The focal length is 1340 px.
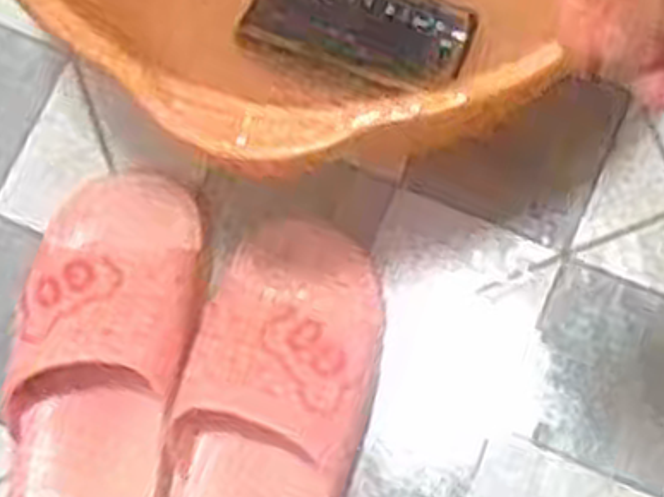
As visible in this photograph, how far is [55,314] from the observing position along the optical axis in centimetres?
72.9

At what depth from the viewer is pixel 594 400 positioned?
2.414ft

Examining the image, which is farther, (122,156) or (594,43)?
(122,156)

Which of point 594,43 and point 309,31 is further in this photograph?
point 309,31

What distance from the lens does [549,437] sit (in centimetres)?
73.3

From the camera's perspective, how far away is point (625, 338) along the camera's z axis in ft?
2.431

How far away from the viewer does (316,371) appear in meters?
0.709

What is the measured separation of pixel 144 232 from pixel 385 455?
179mm

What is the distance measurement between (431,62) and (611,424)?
0.741 ft

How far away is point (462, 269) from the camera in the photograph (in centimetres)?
75.9

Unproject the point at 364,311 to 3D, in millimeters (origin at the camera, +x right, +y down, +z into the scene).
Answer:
(18, 35, 743)

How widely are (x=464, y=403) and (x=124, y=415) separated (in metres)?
0.183

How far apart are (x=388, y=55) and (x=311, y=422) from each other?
0.210m

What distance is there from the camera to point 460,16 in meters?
0.748

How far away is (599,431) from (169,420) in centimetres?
23.2

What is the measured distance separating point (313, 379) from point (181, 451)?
0.280ft

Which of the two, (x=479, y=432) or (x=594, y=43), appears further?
(x=479, y=432)

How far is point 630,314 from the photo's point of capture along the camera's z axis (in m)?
0.744

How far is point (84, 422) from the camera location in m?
0.729

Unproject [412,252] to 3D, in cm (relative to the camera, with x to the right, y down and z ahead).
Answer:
(4.6, 0.2, 76.4)

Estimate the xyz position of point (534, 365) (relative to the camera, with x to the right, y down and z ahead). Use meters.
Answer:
(0.113, 0.066, 0.744)
